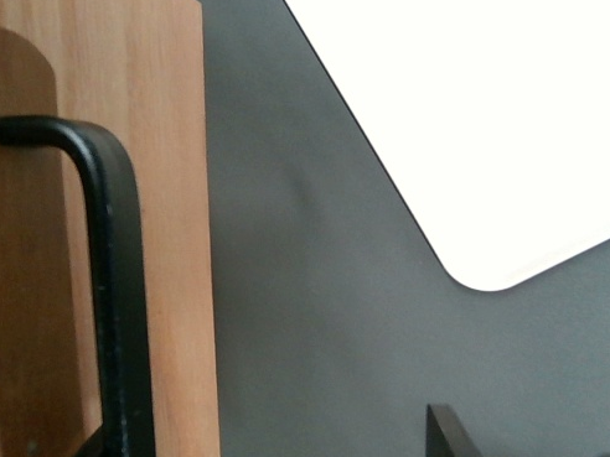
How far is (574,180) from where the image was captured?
1.053 feet

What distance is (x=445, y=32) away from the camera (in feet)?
1.104

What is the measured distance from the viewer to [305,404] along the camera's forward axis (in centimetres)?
40.5

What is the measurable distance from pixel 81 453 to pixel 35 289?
0.154 feet

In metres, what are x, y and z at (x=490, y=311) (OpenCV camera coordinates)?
(0.137, 0.062, 0.349)

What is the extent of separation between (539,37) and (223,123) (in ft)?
0.789

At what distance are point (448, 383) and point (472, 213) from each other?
0.437ft

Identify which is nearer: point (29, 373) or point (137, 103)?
point (29, 373)

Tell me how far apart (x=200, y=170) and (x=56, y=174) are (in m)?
0.089

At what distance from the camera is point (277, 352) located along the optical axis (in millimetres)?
408

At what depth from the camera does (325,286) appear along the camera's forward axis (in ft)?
1.269

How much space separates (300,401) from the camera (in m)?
0.406

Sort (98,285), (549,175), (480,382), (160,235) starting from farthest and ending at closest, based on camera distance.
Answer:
1. (480,382)
2. (549,175)
3. (160,235)
4. (98,285)

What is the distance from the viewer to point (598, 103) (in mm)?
312

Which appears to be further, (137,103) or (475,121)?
(475,121)

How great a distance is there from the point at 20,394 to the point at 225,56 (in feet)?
1.061

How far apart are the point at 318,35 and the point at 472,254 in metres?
0.199

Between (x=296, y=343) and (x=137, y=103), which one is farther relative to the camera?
(x=296, y=343)

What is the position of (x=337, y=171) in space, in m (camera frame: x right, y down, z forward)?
(0.026, -0.044, 0.373)

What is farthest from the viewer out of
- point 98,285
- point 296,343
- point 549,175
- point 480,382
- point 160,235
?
point 296,343

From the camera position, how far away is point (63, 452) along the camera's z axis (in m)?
0.139

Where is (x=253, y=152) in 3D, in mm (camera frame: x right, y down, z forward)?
(-42, -61, 394)

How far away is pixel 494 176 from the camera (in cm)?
33.6
